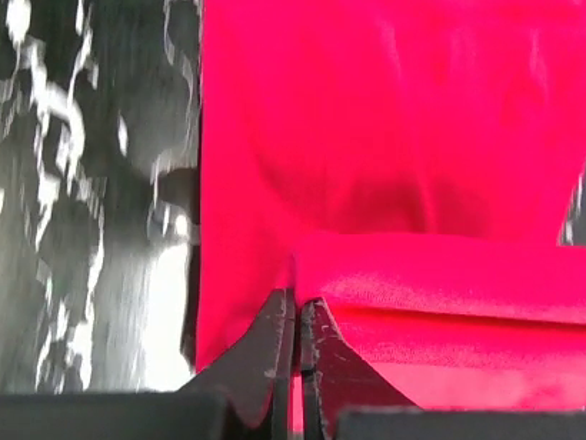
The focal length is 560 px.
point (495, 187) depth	31 cm
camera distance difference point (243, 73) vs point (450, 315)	8 cm
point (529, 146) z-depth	31 cm
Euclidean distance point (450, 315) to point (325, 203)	11 cm
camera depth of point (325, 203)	28 cm
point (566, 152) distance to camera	32 cm
